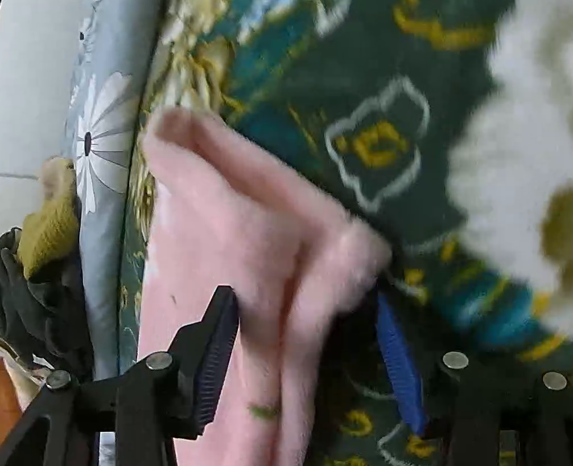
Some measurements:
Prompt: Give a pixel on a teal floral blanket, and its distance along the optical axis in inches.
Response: [362, 41], 5 inches

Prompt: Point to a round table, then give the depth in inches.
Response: No round table in view

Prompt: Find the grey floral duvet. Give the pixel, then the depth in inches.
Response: [106, 98], 14 inches

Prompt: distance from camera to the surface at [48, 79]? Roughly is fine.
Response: About 47 inches

